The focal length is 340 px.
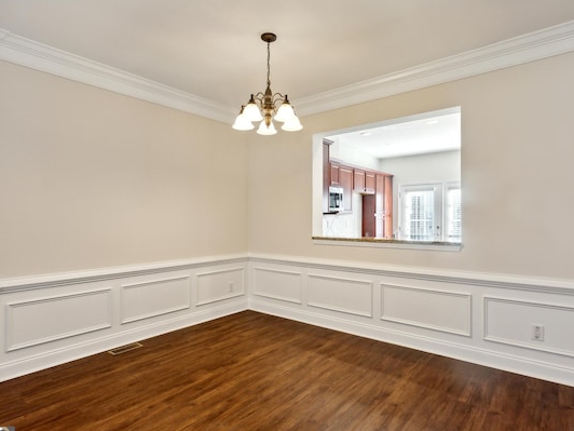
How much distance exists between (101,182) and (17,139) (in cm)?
74

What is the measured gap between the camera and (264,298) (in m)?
4.79

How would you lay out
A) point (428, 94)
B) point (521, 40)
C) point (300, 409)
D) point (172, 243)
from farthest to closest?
point (172, 243) > point (428, 94) > point (521, 40) > point (300, 409)

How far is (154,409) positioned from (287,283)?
2395 millimetres

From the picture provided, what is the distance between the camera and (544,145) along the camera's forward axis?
282cm

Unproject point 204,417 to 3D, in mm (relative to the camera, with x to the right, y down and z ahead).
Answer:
(-553, 1356, 2297)

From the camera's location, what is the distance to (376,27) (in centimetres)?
267

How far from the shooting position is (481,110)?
3125 millimetres

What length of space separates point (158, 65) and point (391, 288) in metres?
3.27

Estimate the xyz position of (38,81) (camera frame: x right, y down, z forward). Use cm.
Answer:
(-217, -117, 303)

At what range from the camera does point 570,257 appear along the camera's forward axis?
8.93ft

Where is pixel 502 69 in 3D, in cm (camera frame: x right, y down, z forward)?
(190, -128, 301)

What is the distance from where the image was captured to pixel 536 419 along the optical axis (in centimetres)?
223

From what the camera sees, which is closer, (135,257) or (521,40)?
(521,40)

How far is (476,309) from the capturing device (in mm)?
3123

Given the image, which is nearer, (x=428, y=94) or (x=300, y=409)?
(x=300, y=409)

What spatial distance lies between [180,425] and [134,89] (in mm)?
3200

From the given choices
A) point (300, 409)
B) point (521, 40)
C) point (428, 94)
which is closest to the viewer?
point (300, 409)

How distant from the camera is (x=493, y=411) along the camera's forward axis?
92.1 inches

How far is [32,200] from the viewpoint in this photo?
300 cm

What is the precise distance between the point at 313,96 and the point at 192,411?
3466 mm

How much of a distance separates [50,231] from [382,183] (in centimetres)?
643

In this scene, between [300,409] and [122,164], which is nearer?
[300,409]
